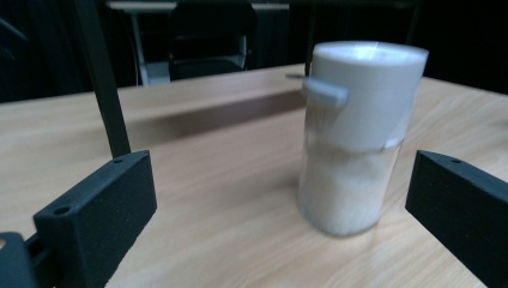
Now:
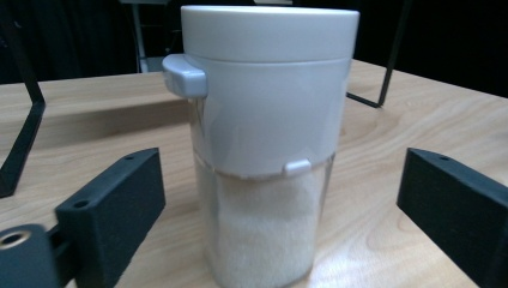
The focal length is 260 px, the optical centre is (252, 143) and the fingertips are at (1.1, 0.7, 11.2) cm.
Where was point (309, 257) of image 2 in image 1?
[378, 209]
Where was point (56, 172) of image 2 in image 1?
[159, 166]
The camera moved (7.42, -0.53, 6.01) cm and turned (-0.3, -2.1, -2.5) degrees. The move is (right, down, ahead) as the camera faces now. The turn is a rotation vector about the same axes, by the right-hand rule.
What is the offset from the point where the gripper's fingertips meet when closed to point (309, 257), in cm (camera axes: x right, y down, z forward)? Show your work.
Same point in image 1: (378, 209)
Lens distortion: small
With the camera's turn undone = (378, 209) rotated by (0.3, 2.1, 2.5) degrees = (387, 214)
Shift in x = 387 - 309 = 78 px
Pixels from centre = 387 - 252 = 135 px
Depth = (focal length × move right - pixels from centre × move ahead) / shift = (260 × 7.42 - 135 × 6.01) / 78 = (1929.2 - 811.35) / 78 = 1117.85 / 78 = 14.3 cm
Right of the camera = (x - centre x) × depth / focal length = (309 - 252) × 14.3 / 260 = 3.1 cm
Down from the camera = (y - centre y) × depth / focal length = (257 - 143) × 14.3 / 260 = 6.3 cm
From the fingertips = (right, down, depth) - fingertips = (3.1, 6.3, 14.3) - (1.1, 0.7, 11.2) = (2.0, 5.6, 3.1) cm
Would the fingertips close on that exact spot? no
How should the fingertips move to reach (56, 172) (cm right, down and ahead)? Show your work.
Same point in image 1: (159, 166)
Lens distortion: small
With the camera's turn undone = (159, 166) rotated by (0.3, 2.1, 2.5) degrees = (169, 161)
Shift in x = 169 - 56 = 113 px
Pixels from centre = 169 - 252 = -83 px
Depth = (focal length × move right - pixels from centre × move ahead) / shift = (260 × 7.42 - (-83) × 6.01) / 113 = (1929.2 - (-498.83)) / 113 = 2428.03 / 113 = 21.5 cm
Right of the camera ≈ -16.4 cm
Down from the camera ≈ 2.4 cm
From the fingertips = (right, down, depth) - fingertips = (-16.4, 2.4, 21.5) - (1.1, 0.7, 11.2) = (-17.5, 1.7, 10.3) cm
Would the fingertips close on that exact spot? no
